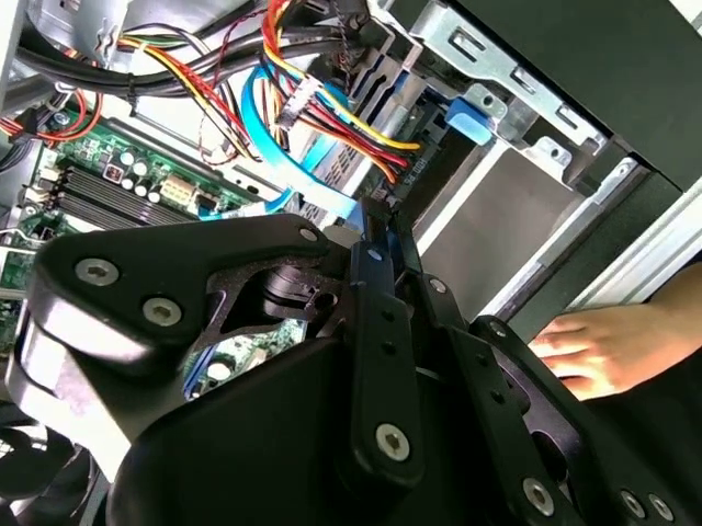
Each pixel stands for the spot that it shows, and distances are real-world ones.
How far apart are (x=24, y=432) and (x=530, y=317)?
14.21 inches

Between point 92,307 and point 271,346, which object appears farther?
point 271,346

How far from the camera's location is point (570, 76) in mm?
136

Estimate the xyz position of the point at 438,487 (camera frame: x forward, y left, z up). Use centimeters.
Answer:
(6.9, -1.4, -3.6)

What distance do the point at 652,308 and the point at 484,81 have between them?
40.4cm

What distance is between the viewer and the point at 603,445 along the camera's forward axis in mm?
91

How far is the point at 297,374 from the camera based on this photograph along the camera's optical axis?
7.8 centimetres

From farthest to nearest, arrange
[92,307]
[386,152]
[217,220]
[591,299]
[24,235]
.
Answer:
[591,299] → [24,235] → [386,152] → [217,220] → [92,307]

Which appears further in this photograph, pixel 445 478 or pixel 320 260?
pixel 320 260

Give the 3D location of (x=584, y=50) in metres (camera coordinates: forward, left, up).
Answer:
(0.132, -0.072, 0.065)

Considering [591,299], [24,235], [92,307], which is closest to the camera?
[92,307]

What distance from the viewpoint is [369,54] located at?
0.256m

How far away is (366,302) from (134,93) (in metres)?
0.205

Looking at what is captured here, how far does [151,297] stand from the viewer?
7.2 cm

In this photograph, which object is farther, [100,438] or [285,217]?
[285,217]

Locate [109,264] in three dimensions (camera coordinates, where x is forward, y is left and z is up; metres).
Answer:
(0.073, 0.041, -0.001)

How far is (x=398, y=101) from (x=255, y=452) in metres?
0.150

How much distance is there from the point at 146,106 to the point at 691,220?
0.456 m

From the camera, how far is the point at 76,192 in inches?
11.36

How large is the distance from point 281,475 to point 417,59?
0.167 metres

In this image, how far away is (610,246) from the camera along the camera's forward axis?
0.171 meters

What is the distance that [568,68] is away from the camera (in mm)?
134

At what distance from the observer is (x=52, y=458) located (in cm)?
31.1
